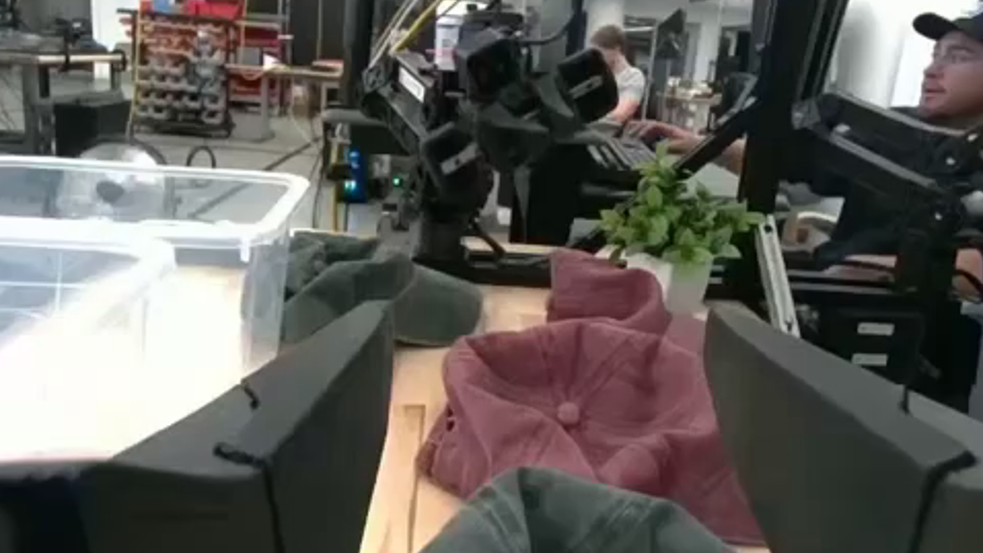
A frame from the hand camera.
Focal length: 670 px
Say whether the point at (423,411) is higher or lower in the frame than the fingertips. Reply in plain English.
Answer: The point at (423,411) is lower in the frame.
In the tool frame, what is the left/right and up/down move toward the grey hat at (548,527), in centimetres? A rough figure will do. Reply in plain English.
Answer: The alignment correction needed for the grey hat at (548,527) in gripper coordinates is 1 cm right and 17 cm down.
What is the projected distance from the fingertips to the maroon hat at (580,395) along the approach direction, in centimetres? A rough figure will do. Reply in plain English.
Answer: I'd say 32 cm.
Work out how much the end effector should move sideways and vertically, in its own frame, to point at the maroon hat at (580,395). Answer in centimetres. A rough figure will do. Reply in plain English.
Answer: Move the gripper 5 cm right and 23 cm down.
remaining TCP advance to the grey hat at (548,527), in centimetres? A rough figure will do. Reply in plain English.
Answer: Something like 13 cm.
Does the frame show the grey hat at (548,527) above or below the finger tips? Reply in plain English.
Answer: The grey hat at (548,527) appears below the finger tips in the frame.
